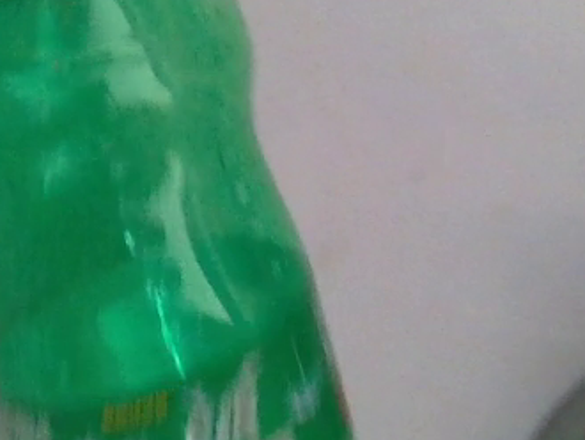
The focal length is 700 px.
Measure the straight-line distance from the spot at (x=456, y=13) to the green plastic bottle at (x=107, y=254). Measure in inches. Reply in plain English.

Roughly 6.7 inches in a straight line.

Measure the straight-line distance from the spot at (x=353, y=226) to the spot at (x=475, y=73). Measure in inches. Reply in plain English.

Roughly 3.0 inches in a straight line.

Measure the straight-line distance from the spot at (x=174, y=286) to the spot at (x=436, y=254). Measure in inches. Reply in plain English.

Roughly 5.7 inches in a straight line.

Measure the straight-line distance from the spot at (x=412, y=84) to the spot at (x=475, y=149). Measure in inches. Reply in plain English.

Roughly 1.5 inches in a straight line.

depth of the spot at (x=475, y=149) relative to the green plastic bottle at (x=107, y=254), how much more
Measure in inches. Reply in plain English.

5.6 inches.

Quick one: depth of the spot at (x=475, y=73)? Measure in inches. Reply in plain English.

Roughly 9.4 inches.

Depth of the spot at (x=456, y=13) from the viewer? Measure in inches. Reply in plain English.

9.0 inches, roughly.

